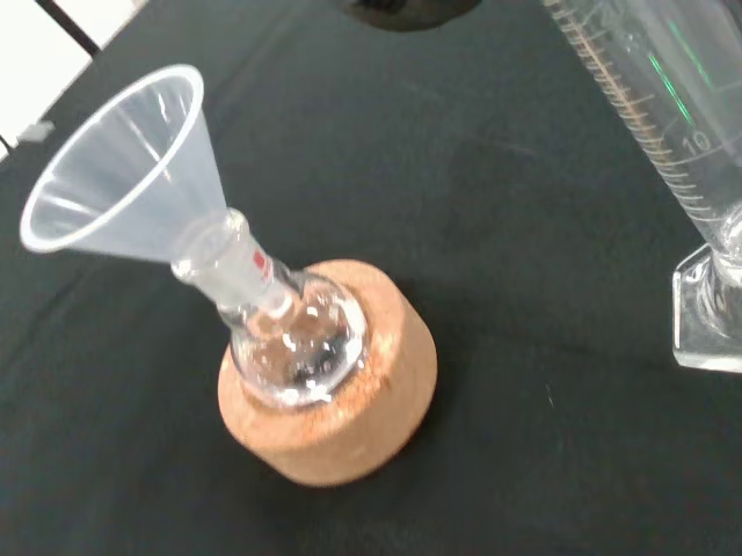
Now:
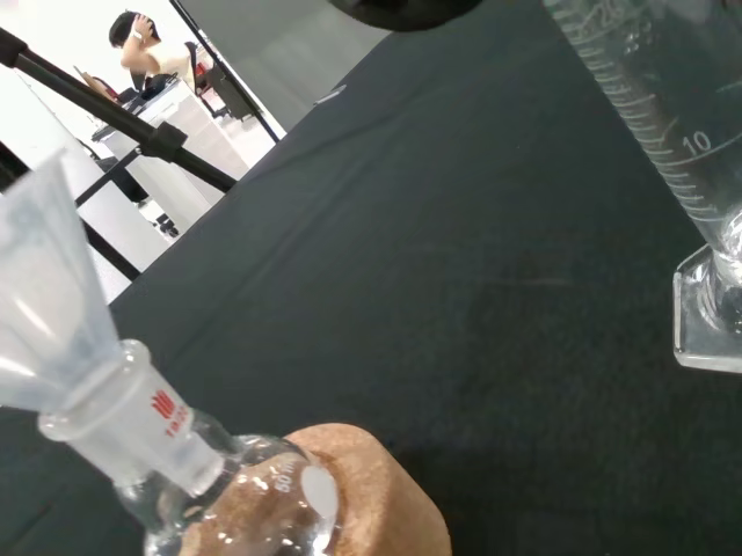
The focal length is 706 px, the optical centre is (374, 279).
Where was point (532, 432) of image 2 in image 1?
[498, 277]
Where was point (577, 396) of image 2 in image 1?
[534, 253]
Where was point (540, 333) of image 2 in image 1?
[509, 195]
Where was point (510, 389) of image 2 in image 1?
[482, 240]
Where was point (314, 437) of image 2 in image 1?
[340, 271]
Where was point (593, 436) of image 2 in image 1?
[542, 285]
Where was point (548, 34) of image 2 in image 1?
out of view
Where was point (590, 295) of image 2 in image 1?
[551, 169]
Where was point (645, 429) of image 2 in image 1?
[580, 285]
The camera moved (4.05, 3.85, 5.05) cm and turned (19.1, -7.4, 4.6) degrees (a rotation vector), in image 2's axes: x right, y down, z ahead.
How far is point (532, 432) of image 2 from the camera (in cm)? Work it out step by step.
In image 1: (498, 277)
Lens distortion: small
With the camera's turn undone = (498, 277) rotated by (-19.1, 7.4, -4.6) degrees = (615, 510)
Disparity in x = 615 - 532 = 83 px
Pixels from centre = 615 - 374 = 241 px
Depth = (focal length * move right - pixels from centre * move ahead) / disparity = (706 * 4.05 - 241 * 5.05) / 83 = (2859.3 - 1217.05) / 83 = 1642.25 / 83 = 19.8 cm
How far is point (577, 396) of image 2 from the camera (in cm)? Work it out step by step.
In image 1: (534, 253)
Lens distortion: small
With the camera's turn undone = (534, 253) rotated by (-19.1, 7.4, -4.6) degrees = (650, 480)
Disparity in y = 480 - 396 = 84 px
Pixels from centre = 480 - 279 = 201 px
Depth = (focal length * move down - pixels from centre * move ahead) / disparity = (706 * 3.85 - 201 * 5.05) / 84 = (2718.1 - 1015.05) / 84 = 1703.05 / 84 = 20.3 cm
